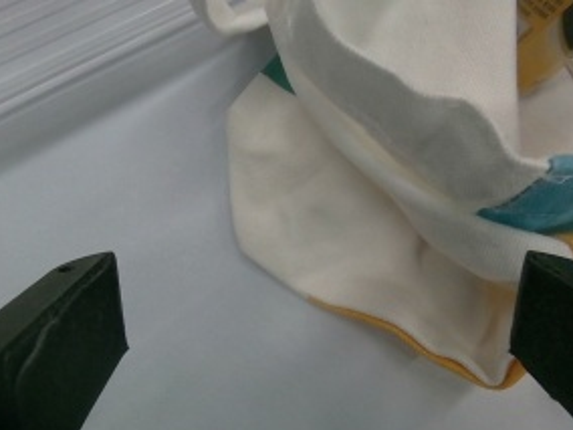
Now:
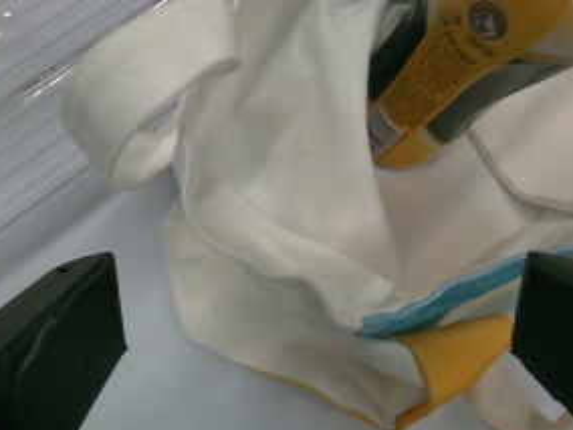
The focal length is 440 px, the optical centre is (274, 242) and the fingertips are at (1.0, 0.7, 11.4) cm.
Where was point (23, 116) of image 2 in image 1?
out of view
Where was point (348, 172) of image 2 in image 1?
[484, 33]
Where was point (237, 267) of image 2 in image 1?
[319, 165]
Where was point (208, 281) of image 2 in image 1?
[278, 184]
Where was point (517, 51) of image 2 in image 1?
out of view
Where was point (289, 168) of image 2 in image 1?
[398, 45]
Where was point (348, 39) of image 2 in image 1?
out of view
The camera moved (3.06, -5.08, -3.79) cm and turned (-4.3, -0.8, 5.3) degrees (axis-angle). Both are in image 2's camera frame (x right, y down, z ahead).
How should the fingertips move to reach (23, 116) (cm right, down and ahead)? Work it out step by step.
Same point in image 1: out of view, so can't triangulate
Depth ≈ 20.8 cm
Right of the camera = (x - centre x) * depth / focal length = (23 - 274) * 20.8 / 440 = -11.9 cm
Down from the camera = (y - centre y) * depth / focal length = (116 - 242) * 20.8 / 440 = -6.0 cm
From the fingertips = (right, down, depth) - fingertips = (-11.9, -6.0, 20.8) - (1.0, 0.7, 11.4) = (-12.9, -6.7, 9.4) cm
Between the fingers? no
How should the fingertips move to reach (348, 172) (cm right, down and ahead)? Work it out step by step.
Same point in image 1: (484, 33)
Lens distortion: small
With the camera's turn undone = (484, 33) rotated by (4.3, 0.8, -5.3) degrees = (478, -31)
Shift in y = -31 - 172 = -203 px
Pixels from centre = -31 - 242 = -273 px
Depth = (focal length * move down - pixels from centre * move ahead) / shift = (440 * (-5.08) - (-273) * (-3.79)) / (-203) = (-2235.2 - 1034.67) / (-203) = -3269.87 / (-203) = 16.1 cm
Right of the camera = (x - centre x) * depth / focal length = (348 - 274) * 16.1 / 440 = 2.7 cm
Down from the camera = (y - centre y) * depth / focal length = (172 - 242) * 16.1 / 440 = -2.6 cm
From the fingertips = (right, down, depth) - fingertips = (2.7, -2.6, 16.1) - (1.0, 0.7, 11.4) = (1.7, -3.3, 4.7) cm
Between the fingers? no
